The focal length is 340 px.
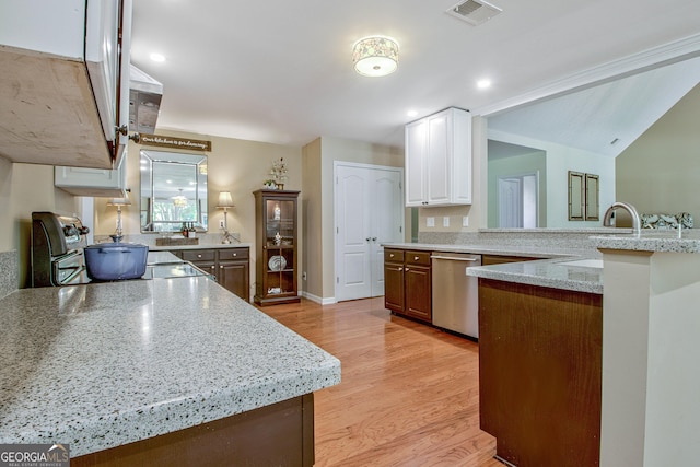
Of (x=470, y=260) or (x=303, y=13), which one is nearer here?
(x=303, y=13)

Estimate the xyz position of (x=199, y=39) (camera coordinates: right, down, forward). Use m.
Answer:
(-1.03, -1.33, 2.35)

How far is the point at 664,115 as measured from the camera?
5.47 metres

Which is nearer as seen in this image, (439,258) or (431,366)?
(431,366)

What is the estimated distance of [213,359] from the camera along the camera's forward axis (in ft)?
1.84

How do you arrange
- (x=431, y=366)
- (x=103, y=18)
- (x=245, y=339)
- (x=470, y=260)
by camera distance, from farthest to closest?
(x=470, y=260), (x=431, y=366), (x=245, y=339), (x=103, y=18)

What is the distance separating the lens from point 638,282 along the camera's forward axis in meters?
1.14

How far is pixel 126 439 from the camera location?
1.31 feet

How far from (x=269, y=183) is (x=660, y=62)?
4.13m

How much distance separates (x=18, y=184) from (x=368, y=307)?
149 inches

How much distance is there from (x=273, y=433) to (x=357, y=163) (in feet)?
15.6

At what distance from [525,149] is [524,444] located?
15.8ft

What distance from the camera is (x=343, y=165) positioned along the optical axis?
16.3ft

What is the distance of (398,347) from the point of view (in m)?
3.04

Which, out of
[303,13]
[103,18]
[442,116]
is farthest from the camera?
[442,116]

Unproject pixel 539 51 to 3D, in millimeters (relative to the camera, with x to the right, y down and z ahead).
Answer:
(1390, -1330, 2508)

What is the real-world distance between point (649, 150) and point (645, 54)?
4.29m

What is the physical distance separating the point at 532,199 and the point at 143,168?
19.2ft

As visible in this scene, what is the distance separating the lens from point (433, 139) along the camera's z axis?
384 centimetres

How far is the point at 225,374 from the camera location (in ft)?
1.63

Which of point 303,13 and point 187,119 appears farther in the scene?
point 187,119

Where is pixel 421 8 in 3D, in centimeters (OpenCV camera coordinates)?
(42, -132, 201)

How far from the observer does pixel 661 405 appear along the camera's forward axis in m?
1.18
